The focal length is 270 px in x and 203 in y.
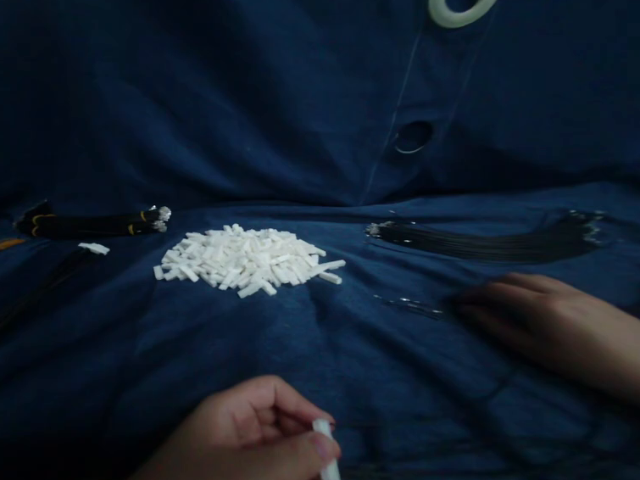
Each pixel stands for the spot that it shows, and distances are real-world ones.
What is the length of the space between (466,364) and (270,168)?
0.35 meters

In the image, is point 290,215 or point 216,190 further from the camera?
point 290,215

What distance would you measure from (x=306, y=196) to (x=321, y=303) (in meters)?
0.23

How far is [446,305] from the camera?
0.32m

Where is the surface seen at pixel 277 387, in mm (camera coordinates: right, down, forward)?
(-27, 124, 172)

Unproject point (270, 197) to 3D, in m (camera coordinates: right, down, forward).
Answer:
(-0.078, -0.091, 0.432)

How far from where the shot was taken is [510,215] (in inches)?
19.80

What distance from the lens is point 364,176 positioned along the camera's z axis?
1.400 feet

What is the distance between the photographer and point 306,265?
33.5 cm

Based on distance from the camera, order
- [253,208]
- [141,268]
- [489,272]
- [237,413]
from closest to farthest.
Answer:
[237,413]
[141,268]
[489,272]
[253,208]

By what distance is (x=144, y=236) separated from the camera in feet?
1.24

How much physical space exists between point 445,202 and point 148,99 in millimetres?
493

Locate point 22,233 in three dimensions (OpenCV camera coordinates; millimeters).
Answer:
(-502, -14, 336)

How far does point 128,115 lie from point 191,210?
0.663 feet

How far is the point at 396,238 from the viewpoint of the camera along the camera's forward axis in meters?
0.42

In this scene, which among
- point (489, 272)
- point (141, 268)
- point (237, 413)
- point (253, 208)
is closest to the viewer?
point (237, 413)

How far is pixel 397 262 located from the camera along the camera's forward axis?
14.90 inches

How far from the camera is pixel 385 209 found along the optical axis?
46.8 centimetres

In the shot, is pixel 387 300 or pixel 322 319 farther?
pixel 387 300

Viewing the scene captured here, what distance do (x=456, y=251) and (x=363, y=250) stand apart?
11.3 cm

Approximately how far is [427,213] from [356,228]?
0.382 ft

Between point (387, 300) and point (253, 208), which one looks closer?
point (387, 300)

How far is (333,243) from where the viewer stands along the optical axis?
0.40 m
